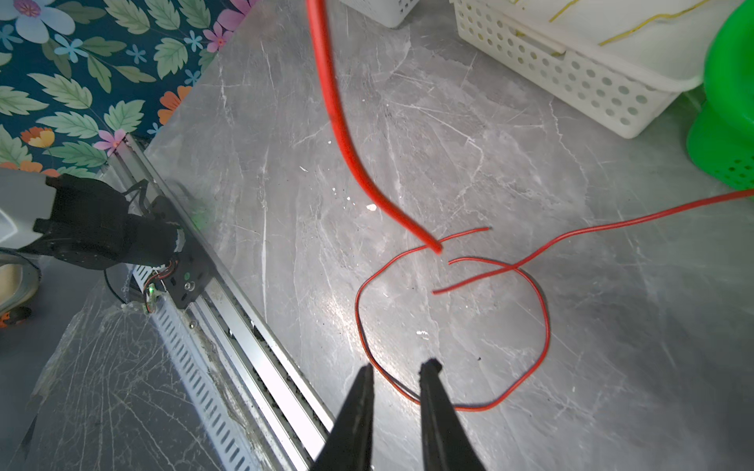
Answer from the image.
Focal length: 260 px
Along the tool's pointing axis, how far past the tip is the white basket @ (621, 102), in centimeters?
19.0

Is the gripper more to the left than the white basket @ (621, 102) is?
Yes

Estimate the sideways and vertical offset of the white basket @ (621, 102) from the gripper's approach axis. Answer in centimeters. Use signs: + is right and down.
(20.0, -7.8)

